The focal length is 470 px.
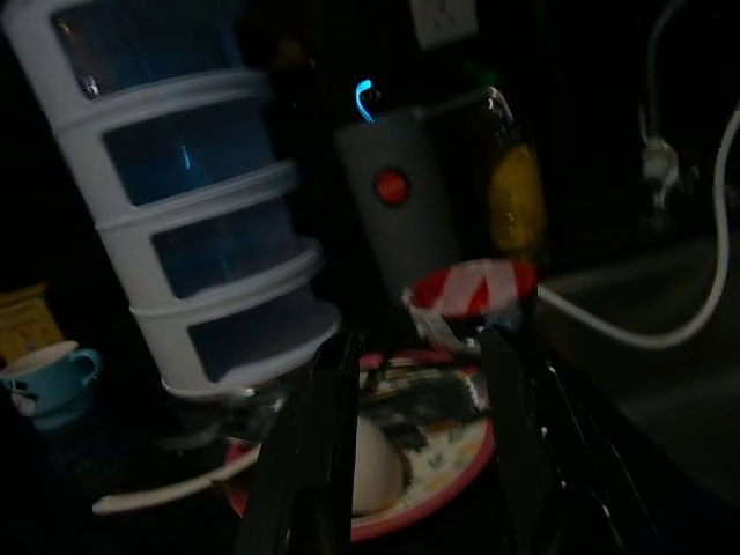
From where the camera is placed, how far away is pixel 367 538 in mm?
285

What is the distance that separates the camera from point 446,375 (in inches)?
15.84

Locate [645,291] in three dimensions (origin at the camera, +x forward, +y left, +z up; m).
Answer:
(0.625, -0.359, -0.020)

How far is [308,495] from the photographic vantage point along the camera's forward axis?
6.5 cm

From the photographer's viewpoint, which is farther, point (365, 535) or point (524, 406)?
point (365, 535)

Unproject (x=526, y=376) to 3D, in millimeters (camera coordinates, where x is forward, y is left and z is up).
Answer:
(80, -26, -17)

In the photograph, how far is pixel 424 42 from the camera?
0.637 m

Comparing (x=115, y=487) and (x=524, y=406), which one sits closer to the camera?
(x=524, y=406)

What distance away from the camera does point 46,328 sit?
0.596 meters

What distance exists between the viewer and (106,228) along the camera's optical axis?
0.462 meters

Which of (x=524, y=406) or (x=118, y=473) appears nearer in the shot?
(x=524, y=406)

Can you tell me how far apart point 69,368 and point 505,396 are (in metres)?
0.607

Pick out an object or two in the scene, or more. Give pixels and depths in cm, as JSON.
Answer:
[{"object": "pink-rimmed plate", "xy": [446, 473], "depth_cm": 30.4}]

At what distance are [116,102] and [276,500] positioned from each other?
1.489 feet

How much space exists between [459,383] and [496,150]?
359 millimetres

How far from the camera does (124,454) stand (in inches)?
17.84

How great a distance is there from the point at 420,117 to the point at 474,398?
0.334 meters

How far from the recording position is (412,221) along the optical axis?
0.577 metres
